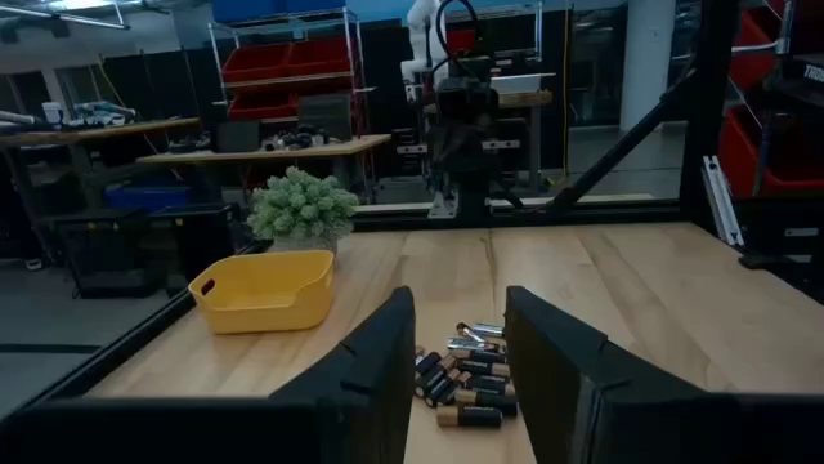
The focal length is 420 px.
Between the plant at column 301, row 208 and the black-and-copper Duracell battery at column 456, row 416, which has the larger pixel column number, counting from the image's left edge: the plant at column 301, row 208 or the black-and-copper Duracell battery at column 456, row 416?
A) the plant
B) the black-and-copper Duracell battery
B) the black-and-copper Duracell battery
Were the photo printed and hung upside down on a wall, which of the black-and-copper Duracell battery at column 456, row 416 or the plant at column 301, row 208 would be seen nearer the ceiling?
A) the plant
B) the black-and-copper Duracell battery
B) the black-and-copper Duracell battery
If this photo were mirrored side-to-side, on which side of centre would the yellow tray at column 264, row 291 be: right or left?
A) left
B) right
B) right
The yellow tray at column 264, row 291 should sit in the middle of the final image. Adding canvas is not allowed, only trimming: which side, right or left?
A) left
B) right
B) right
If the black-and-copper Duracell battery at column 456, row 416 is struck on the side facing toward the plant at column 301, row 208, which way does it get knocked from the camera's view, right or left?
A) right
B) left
A) right
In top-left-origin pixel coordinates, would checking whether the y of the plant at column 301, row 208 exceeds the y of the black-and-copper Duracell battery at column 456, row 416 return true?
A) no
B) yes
A) no
